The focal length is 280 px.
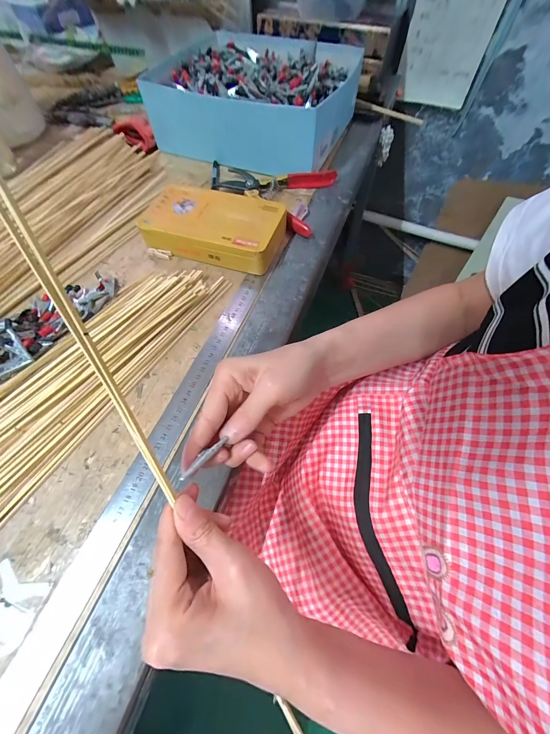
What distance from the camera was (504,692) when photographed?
0.152 m

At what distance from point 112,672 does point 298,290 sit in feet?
1.258

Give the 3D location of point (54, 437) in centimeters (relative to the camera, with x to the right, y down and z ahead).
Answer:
(-21.0, 6.7, 27.2)

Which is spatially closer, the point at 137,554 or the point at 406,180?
the point at 137,554

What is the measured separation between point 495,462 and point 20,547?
1.205ft

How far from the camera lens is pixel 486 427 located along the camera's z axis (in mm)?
193

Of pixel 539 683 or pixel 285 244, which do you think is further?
pixel 285 244

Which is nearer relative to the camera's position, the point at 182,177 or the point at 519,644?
the point at 519,644

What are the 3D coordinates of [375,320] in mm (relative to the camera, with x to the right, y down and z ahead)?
(101, -47, 286)

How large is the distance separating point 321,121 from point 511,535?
0.560 metres

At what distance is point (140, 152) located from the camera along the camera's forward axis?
0.494 meters

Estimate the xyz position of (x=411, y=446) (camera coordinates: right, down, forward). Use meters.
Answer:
(0.128, 0.074, 0.265)

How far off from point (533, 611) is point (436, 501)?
0.069m

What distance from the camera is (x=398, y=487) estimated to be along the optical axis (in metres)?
0.262

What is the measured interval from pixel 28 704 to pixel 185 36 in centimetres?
108.9

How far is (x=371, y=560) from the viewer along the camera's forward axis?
28.1 cm

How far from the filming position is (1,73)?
1.557ft

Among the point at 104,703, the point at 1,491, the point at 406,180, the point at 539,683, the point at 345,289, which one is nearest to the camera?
the point at 539,683

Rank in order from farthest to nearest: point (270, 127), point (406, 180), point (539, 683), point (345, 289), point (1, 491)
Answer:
point (345, 289)
point (406, 180)
point (270, 127)
point (1, 491)
point (539, 683)

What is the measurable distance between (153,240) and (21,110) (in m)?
0.443

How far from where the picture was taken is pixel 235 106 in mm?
428

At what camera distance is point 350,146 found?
56.1cm

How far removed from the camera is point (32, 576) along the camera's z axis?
22.8 centimetres
